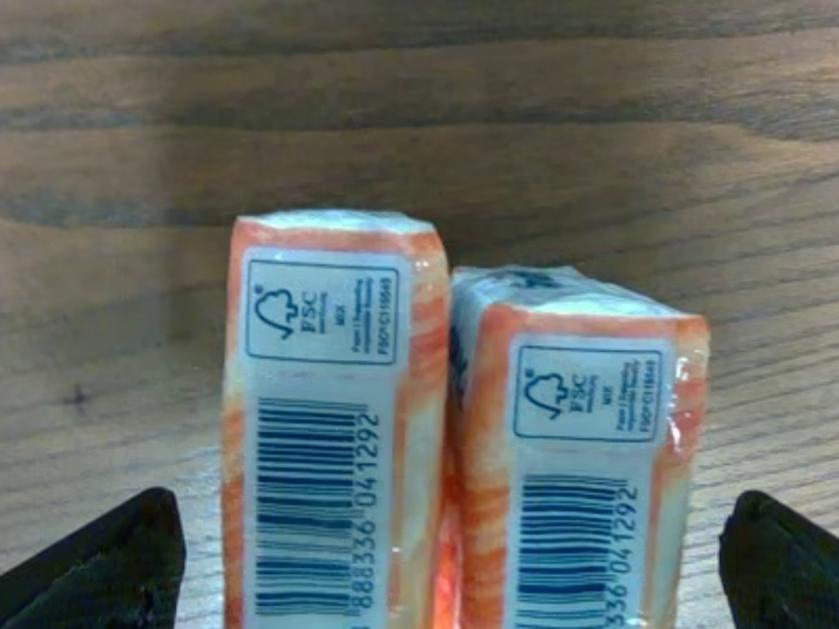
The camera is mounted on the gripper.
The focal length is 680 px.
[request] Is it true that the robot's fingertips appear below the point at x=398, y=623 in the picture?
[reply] no
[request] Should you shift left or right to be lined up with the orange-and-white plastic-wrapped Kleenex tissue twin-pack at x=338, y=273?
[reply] left
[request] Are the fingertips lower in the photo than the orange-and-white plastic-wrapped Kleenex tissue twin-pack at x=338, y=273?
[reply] yes
